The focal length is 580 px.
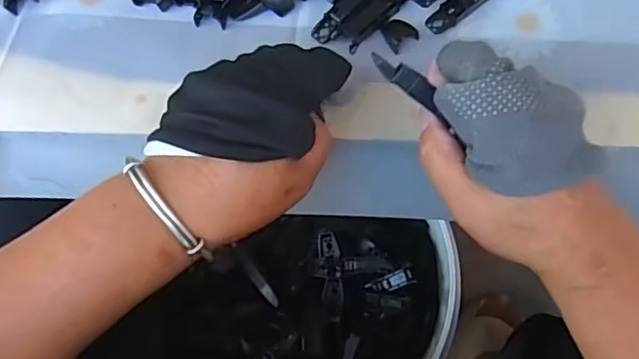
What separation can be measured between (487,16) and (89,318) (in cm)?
28.3

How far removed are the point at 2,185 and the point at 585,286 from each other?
1.125 feet

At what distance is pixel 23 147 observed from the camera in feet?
1.253

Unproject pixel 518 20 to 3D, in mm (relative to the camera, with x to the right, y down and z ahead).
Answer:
(132, -104, 359)

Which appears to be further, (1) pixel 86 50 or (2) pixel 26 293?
(1) pixel 86 50

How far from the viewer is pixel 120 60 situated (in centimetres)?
37.6

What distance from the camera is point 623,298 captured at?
10.31 inches

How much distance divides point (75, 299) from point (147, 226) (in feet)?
0.133

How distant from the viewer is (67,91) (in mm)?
370

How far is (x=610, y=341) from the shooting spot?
263 mm

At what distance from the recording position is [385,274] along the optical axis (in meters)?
0.535

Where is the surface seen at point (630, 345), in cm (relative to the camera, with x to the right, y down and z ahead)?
(14.3, 7.6, 26.0)

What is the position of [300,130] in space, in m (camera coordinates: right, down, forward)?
(-0.008, -0.026, 0.293)

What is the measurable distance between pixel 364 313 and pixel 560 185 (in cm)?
30.5

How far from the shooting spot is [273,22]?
1.248ft

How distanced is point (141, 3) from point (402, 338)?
1.154ft

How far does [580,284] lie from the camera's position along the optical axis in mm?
264

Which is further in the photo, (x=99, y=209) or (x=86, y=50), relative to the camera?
(x=86, y=50)

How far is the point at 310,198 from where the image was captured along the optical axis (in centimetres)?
36.4

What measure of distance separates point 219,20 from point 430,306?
33.1 cm
